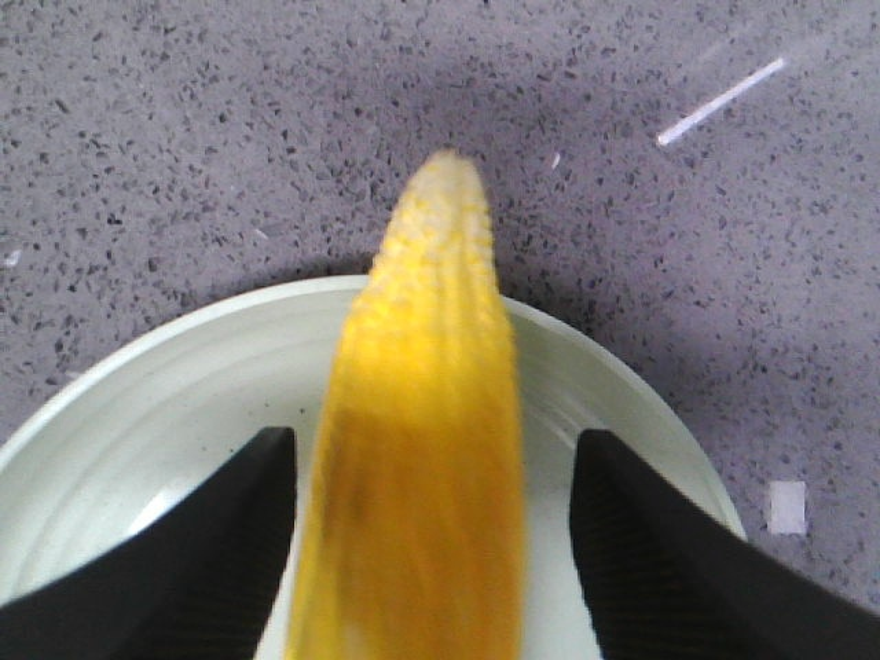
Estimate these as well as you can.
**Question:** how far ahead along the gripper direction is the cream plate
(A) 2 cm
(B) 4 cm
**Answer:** B

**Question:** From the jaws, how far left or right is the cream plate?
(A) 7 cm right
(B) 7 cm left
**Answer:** B

